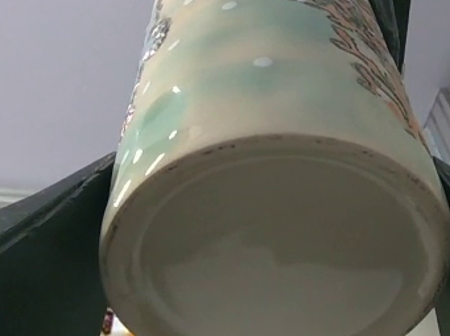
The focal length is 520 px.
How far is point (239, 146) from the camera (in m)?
0.090
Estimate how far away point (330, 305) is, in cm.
11.3
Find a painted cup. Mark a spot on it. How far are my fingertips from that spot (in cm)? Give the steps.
Where the fingertips would meet: pixel (273, 163), depth ≈ 14.9 cm
Painted cup: pixel (277, 232), depth ≈ 10.1 cm
Ahead = object depth - fingertip depth = 10.1 - 14.9 = -4.8 cm
Right of the fingertips ≈ 0.2 cm
Down from the fingertips ≈ 0.8 cm
Straight-line distance = sqrt(ahead^2 + right^2 + down^2) = sqrt((-4.8)^2 + 0.2^2 + 0.8^2) = 4.9 cm
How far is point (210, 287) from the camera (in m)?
0.109
